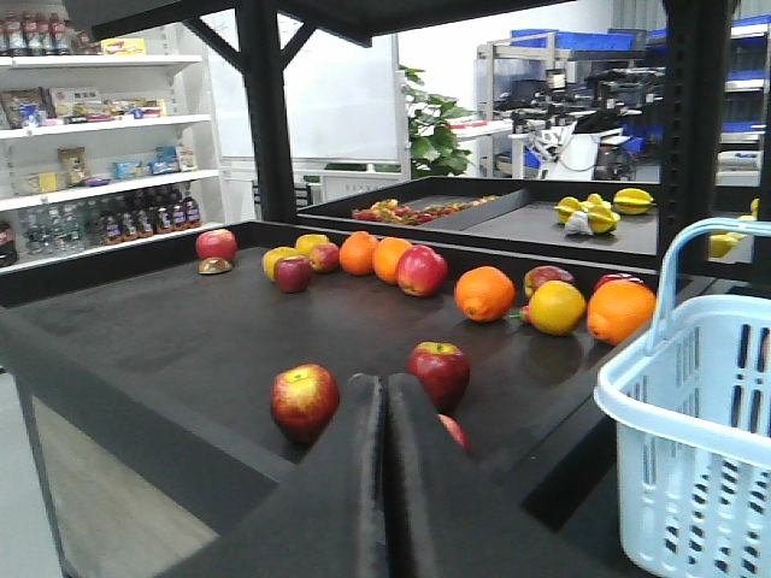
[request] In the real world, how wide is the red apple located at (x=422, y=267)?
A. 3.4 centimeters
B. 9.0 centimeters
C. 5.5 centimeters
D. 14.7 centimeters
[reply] B
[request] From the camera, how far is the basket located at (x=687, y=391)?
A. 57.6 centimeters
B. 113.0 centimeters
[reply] A
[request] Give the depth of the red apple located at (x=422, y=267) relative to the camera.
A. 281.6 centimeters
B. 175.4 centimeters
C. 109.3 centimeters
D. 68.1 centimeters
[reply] C
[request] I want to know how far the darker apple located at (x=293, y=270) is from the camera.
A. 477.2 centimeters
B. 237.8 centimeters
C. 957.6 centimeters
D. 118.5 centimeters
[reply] D
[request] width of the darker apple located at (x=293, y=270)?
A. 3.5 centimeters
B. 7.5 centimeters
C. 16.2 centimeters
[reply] B
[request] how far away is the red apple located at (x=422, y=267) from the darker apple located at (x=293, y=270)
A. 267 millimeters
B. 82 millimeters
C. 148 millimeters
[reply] A
